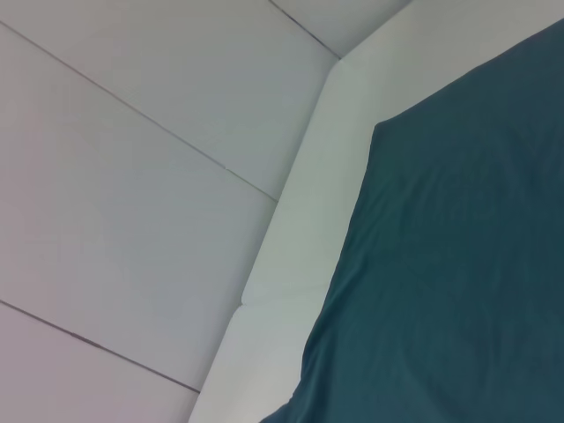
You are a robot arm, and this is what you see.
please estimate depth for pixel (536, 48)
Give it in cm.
Estimated at 59.5 cm.
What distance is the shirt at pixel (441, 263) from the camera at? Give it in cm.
Maybe 53.5 cm.
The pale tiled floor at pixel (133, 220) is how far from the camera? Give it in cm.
89.1 cm or so.
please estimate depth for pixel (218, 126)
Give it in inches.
I'd say 39.6 in.
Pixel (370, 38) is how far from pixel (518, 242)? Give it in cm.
About 71.9 cm, straight-line.
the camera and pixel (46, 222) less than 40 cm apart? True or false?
False
